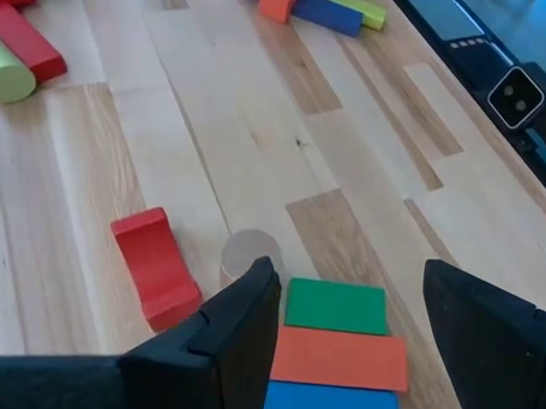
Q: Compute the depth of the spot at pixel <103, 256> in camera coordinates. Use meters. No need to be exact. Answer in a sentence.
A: Relative to the camera, the spot at pixel <103, 256> sits at a depth of 0.24m.
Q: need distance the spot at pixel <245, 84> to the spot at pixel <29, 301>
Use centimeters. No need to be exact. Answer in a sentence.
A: The real-world distance between the spot at pixel <245, 84> and the spot at pixel <29, 301> is approximately 22cm.
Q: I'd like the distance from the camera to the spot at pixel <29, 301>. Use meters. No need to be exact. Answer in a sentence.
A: In camera coordinates, the spot at pixel <29, 301> has a depth of 0.23m.
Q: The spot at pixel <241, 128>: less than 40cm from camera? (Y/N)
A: Y
